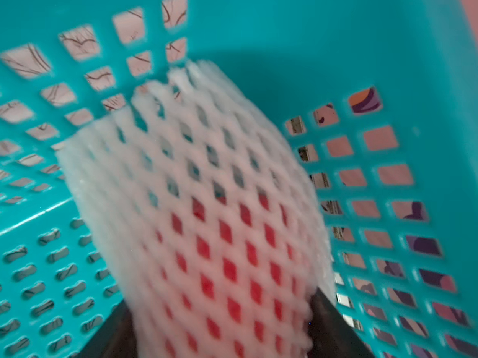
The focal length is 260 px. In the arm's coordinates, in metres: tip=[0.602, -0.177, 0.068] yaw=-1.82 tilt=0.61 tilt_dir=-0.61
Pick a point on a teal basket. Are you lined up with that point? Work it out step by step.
Teal basket: at (18, 29)
Spot straight below the gripper: (224, 303)
Offset right in the picture ≈ -0.051 m
Offset up in the picture ≈ 0.066 m
Picture right, in the arm's axes = (cos(yaw), sin(yaw)) = (cos(-1.82), sin(-1.82)) = (-0.247, -0.969)
Picture up, in the arm's axes = (-sin(yaw), cos(yaw)) = (0.969, -0.247)
Move = offset right × picture right + offset up × picture up = -0.051 × (-0.247, -0.969) + 0.066 × (0.969, -0.247) = (0.077, 0.033) m
Target = tip + move = (0.602, -0.177) + (0.077, 0.033) = (0.679, -0.144) m
Distance to move = √(0.077² + 0.033²) = 0.084 m
Lined up (within 0.02 m)? 0.084 ≥ 0.02, so no
